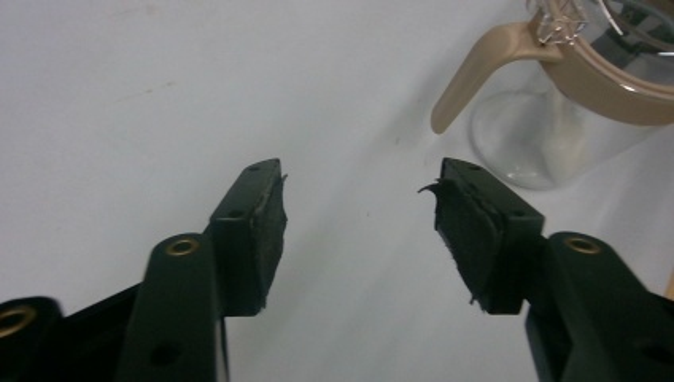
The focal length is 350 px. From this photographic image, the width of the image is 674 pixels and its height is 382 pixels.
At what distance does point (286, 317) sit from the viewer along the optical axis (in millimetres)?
179

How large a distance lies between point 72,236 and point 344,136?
0.17 metres

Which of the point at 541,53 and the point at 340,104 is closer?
the point at 541,53

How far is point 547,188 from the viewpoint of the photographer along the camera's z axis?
0.720 ft

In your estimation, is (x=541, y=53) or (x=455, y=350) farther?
(x=455, y=350)

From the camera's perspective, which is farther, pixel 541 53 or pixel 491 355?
pixel 491 355

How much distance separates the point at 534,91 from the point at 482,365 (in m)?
0.19

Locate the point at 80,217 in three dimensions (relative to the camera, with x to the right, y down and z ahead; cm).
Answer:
(-14.4, 1.4, 19.1)

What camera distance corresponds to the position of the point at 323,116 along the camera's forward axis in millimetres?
227

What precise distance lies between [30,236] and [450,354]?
0.23 metres

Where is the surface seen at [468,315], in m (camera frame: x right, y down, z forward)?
(0.071, 0.068, 0.186)

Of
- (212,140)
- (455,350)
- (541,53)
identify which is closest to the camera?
(541,53)

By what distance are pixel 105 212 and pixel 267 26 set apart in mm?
166

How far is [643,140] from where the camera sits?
0.782 ft

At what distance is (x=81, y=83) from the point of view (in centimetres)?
22.3

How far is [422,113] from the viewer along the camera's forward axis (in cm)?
23.4

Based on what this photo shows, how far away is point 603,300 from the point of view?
2.25 inches

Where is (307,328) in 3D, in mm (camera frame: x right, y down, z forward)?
(-15, 71, 178)

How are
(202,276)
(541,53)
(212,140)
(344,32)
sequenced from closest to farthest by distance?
1. (202,276)
2. (541,53)
3. (212,140)
4. (344,32)

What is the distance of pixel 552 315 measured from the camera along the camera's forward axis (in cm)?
6.7

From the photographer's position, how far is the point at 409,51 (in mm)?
253

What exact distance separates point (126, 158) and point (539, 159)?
26.1 centimetres

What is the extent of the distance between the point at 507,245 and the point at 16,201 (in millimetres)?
247
